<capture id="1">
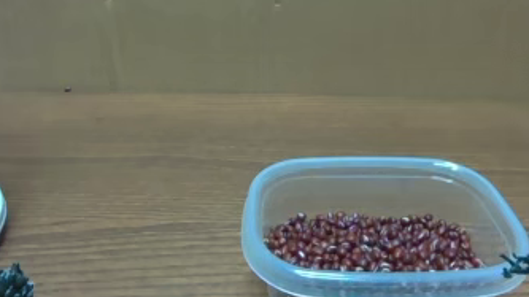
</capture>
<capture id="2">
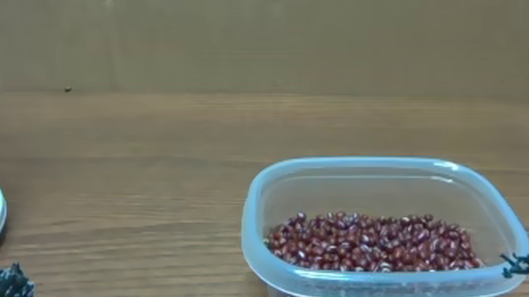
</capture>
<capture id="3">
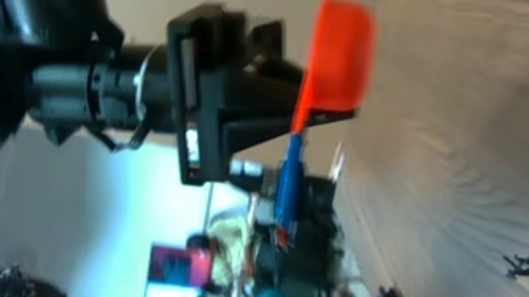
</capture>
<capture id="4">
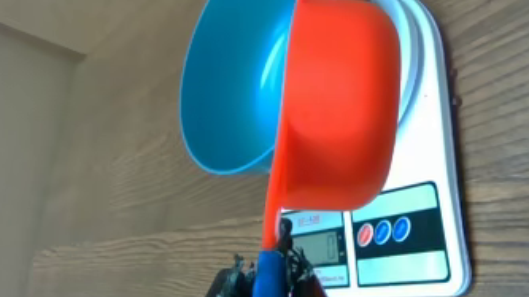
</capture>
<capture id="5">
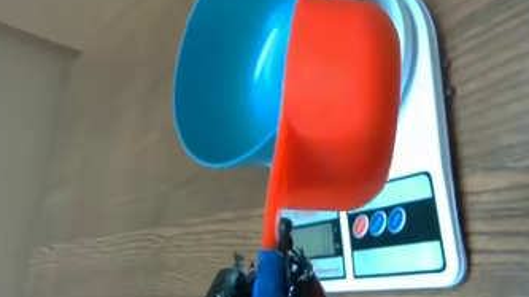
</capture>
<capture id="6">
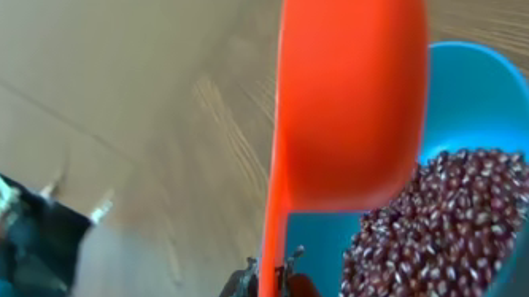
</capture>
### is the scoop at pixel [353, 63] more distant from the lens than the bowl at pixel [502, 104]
nope

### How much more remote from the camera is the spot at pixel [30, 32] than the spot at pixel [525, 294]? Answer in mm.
736

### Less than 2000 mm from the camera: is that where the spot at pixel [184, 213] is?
yep

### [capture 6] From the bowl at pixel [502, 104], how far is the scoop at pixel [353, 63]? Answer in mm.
184

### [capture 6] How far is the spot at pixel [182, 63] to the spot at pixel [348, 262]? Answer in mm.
767

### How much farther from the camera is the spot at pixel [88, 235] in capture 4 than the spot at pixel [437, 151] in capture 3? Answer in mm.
198

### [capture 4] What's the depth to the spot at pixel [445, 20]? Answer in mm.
339

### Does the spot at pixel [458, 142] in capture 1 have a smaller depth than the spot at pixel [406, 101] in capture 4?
nope

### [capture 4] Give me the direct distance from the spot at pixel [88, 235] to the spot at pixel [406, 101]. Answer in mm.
579

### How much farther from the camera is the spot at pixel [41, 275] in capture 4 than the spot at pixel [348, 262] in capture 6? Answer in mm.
580

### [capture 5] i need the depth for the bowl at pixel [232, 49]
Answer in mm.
406

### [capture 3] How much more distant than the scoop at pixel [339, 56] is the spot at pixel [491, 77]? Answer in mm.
191

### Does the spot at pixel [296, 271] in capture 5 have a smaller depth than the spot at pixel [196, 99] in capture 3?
yep

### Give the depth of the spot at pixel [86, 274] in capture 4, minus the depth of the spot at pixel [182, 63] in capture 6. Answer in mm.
-274

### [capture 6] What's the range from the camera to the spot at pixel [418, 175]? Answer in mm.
305

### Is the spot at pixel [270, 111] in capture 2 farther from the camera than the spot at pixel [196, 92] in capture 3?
yep

